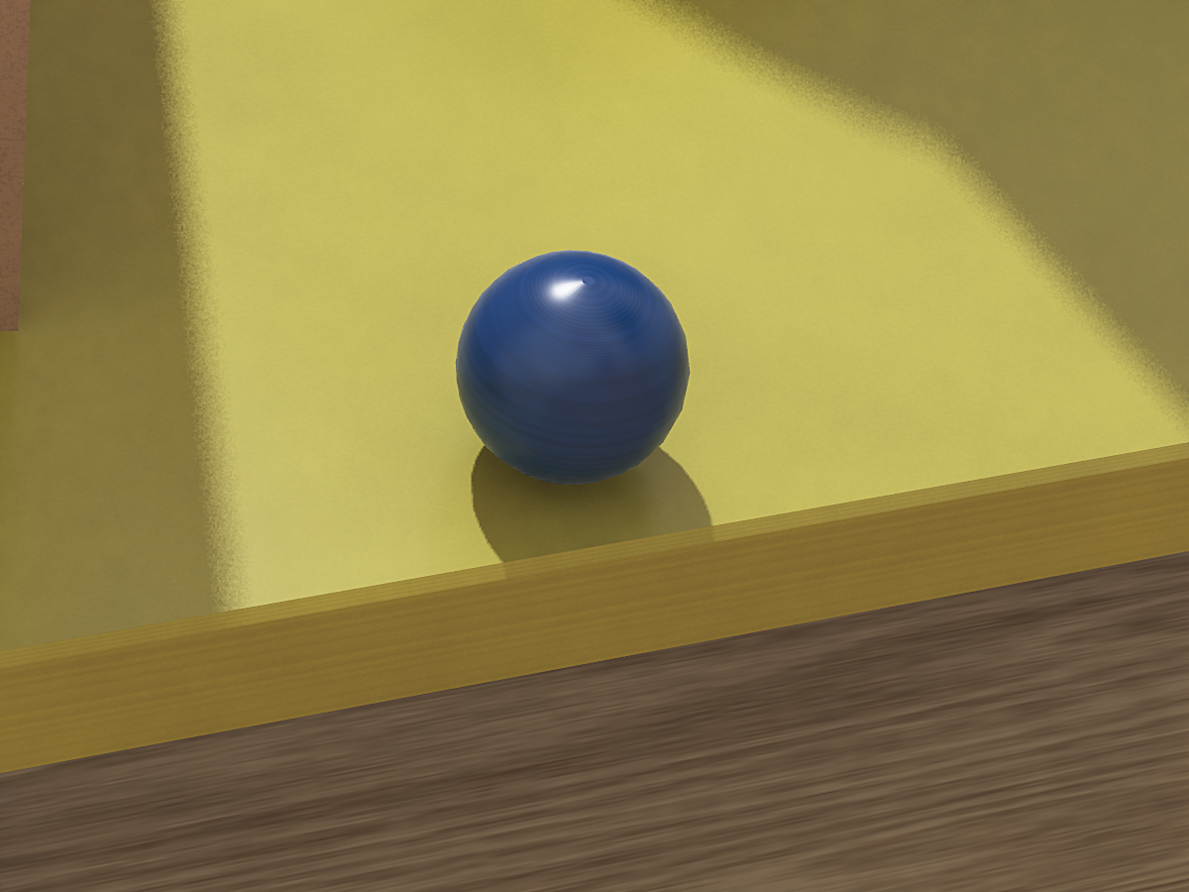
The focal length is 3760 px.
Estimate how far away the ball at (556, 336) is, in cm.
62.9
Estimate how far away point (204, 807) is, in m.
1.790
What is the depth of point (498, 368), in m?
0.624
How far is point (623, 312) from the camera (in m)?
0.624
